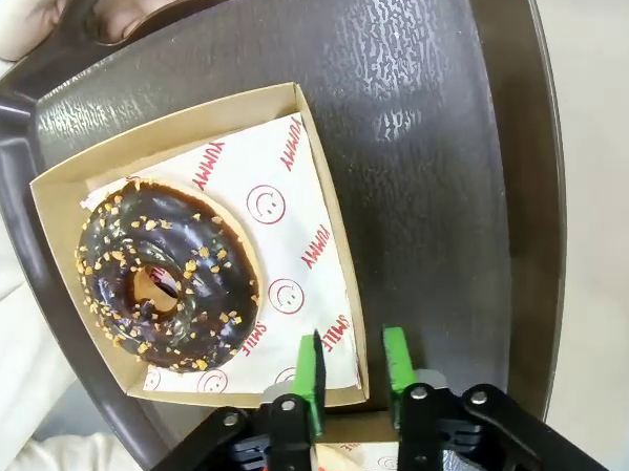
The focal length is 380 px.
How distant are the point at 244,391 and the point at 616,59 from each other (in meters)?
0.452

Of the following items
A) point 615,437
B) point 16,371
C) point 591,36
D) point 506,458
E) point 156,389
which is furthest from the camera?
point 615,437

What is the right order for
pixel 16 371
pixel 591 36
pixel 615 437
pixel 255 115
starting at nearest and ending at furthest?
pixel 255 115 → pixel 591 36 → pixel 16 371 → pixel 615 437

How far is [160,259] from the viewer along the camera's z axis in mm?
138

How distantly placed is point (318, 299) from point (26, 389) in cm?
42.4

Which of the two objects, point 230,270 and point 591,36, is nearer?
point 230,270

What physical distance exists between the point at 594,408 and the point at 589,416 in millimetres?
19

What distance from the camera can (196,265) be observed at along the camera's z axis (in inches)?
5.32

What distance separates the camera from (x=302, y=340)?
133 mm

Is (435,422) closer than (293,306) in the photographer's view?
Yes

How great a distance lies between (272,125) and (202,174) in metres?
0.034

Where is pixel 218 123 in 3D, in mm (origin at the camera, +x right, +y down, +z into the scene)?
(-37, -44, 140)

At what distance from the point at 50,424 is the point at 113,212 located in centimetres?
48.3

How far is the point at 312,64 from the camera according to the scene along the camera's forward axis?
0.526 ft

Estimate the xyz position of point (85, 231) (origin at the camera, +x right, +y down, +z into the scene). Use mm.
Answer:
(-101, -2, 148)

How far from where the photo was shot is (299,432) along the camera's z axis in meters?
0.089

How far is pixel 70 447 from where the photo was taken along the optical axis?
1.196ft

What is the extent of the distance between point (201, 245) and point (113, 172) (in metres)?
0.071

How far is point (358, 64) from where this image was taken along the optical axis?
156mm

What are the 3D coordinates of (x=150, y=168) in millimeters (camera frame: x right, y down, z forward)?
(-72, -30, 155)

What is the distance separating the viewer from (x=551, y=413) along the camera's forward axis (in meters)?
0.444

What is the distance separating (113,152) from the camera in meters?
0.153
